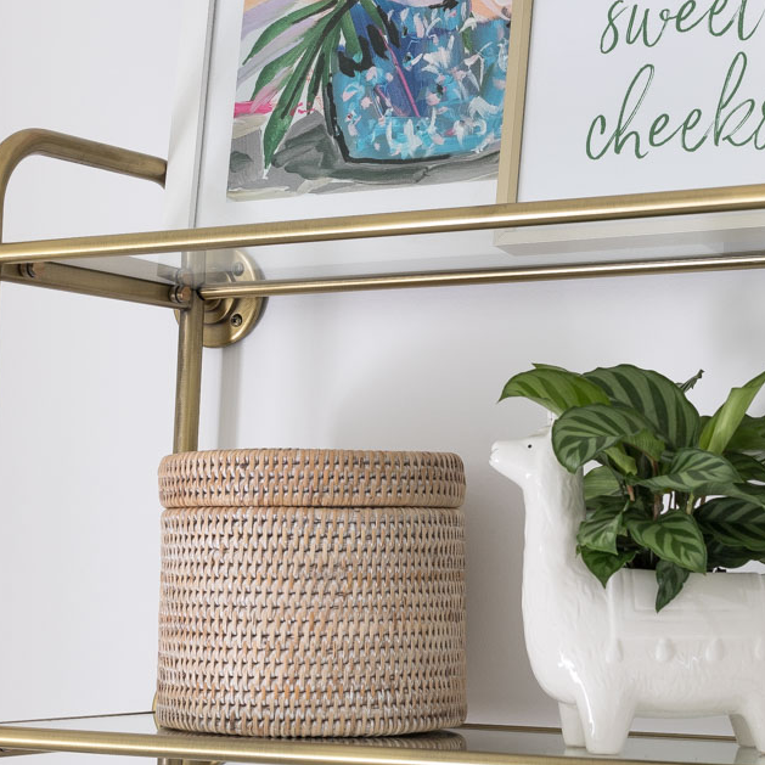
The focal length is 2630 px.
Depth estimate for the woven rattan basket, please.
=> Approx. 4.8 ft
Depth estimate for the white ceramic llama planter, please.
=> Approx. 4.5 ft
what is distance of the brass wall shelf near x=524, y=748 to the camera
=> Approx. 4.7 ft
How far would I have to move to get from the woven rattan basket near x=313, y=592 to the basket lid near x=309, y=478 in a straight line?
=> Approx. 0.2 ft
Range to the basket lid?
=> Approx. 4.8 ft
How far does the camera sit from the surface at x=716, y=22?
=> Approx. 4.9 ft
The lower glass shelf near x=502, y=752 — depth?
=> Approx. 4.5 ft
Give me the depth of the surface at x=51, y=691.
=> Approx. 5.8 ft
